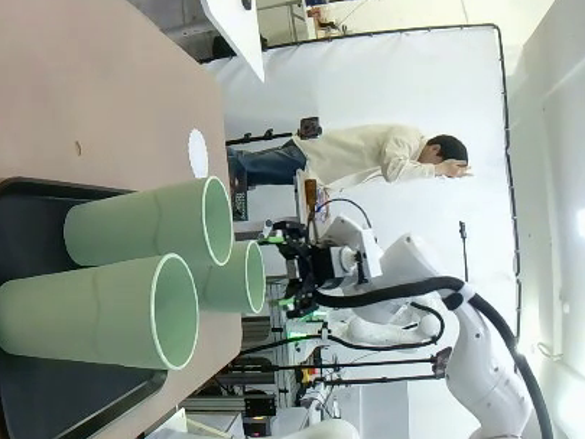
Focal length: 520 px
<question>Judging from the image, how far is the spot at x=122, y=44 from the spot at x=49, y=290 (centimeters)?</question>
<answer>44.9 centimeters</answer>
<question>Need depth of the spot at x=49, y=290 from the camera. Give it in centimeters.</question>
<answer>35.9 centimeters</answer>
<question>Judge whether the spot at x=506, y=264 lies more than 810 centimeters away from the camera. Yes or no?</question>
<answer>no</answer>
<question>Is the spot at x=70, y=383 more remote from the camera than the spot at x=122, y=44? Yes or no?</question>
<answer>no</answer>
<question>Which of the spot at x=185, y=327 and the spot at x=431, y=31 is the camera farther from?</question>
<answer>the spot at x=431, y=31</answer>
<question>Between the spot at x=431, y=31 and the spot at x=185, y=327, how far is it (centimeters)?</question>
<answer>335.0 centimeters</answer>
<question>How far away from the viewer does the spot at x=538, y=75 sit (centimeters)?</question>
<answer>376.3 centimeters</answer>
